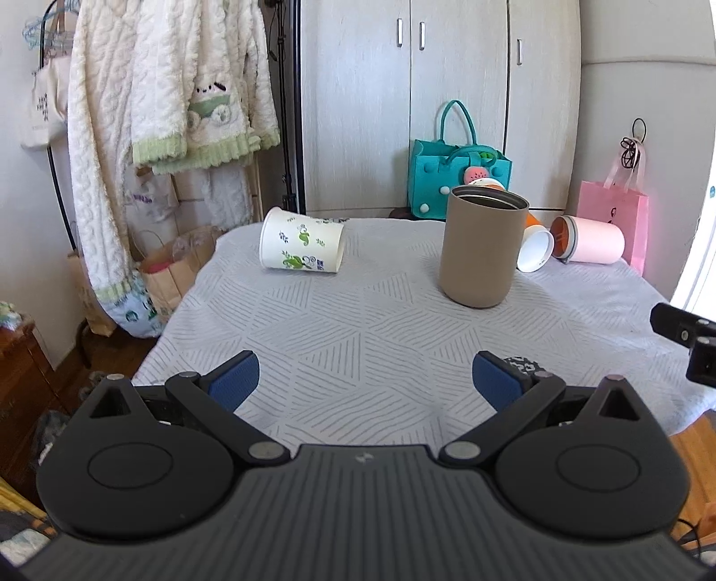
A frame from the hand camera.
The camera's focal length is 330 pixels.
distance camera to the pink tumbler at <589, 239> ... 36.8 centimeters
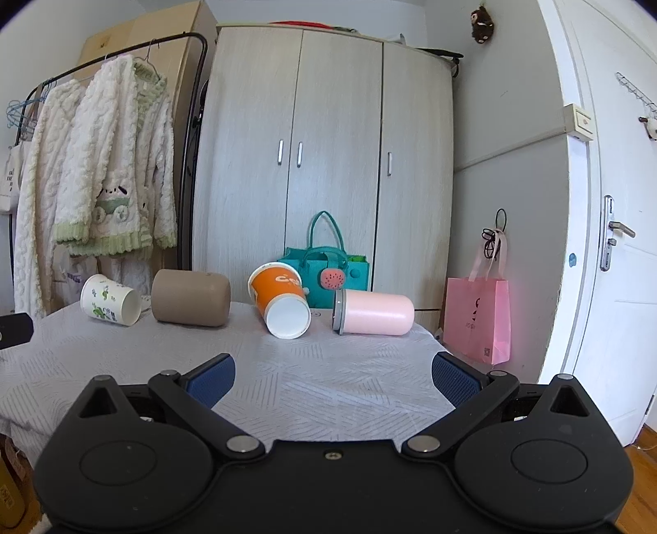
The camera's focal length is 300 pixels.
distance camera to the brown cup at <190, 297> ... 37.2 centimeters
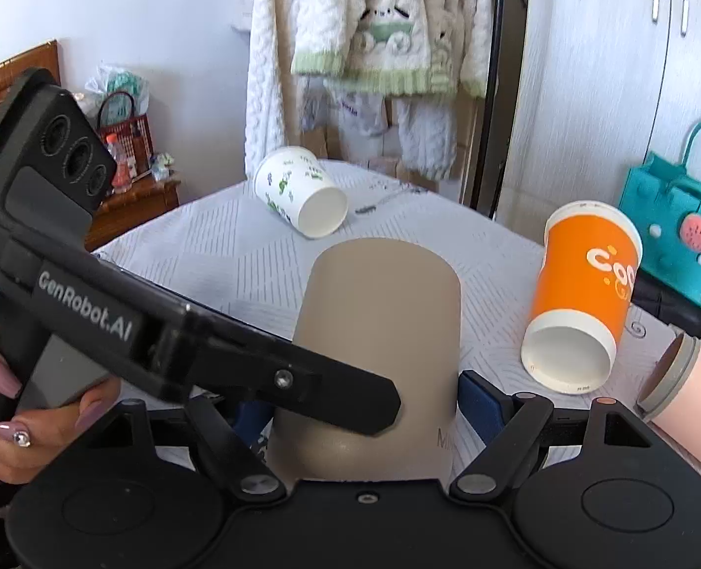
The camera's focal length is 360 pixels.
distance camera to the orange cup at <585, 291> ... 18.5 centimeters
